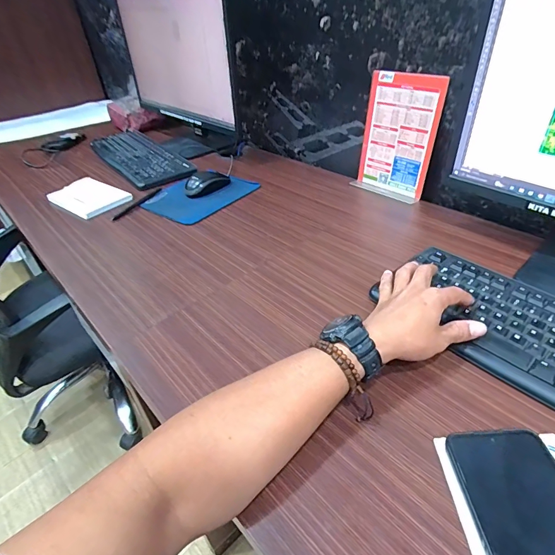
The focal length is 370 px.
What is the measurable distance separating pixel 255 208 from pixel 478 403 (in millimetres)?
515

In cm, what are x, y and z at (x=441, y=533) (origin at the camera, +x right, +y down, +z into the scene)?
(12.5, 19.6, 27.7)

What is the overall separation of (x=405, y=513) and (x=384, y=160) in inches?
24.89

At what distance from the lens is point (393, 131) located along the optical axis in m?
0.710

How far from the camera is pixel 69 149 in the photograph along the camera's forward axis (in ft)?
3.851

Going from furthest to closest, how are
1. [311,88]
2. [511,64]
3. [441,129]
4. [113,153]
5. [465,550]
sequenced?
[113,153] → [311,88] → [441,129] → [511,64] → [465,550]

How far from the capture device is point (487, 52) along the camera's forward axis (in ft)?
1.551

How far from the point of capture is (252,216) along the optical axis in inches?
27.59

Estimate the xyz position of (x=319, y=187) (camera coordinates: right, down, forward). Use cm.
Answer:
(9.0, -19.0, 77.6)

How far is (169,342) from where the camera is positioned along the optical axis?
0.458 meters

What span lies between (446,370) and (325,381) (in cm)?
15.8

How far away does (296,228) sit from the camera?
0.655 m

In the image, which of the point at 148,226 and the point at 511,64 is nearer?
the point at 511,64

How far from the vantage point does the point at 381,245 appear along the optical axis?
2.093 feet

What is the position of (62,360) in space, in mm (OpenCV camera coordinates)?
(-555, 215, 953)

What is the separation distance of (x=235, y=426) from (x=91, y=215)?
637 mm

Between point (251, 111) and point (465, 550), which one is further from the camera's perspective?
point (251, 111)

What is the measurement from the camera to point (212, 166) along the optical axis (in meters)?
0.912

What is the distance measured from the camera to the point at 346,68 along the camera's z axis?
2.458 ft

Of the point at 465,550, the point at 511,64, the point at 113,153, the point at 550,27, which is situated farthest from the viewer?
the point at 113,153

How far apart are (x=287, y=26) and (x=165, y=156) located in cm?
42.7

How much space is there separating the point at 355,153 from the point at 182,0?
54.1cm

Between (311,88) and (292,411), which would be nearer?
(292,411)
